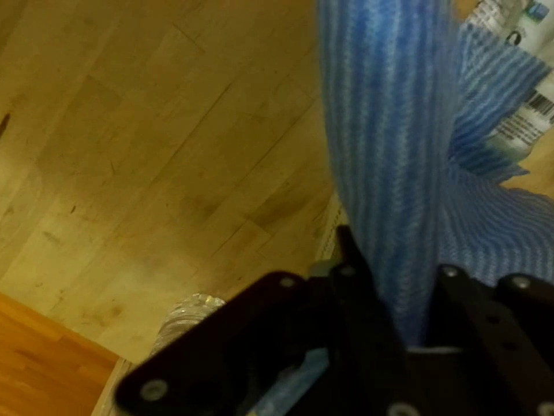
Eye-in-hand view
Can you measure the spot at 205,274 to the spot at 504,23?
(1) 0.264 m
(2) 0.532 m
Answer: 1
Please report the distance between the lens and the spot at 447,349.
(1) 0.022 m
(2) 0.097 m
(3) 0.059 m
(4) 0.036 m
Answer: 2
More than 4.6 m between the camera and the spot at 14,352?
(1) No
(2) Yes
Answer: 1
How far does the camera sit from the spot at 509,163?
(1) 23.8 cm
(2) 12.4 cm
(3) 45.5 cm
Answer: 1
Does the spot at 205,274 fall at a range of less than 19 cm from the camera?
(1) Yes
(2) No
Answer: 2
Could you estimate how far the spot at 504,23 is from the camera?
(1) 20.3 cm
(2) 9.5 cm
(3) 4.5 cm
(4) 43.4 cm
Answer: 1
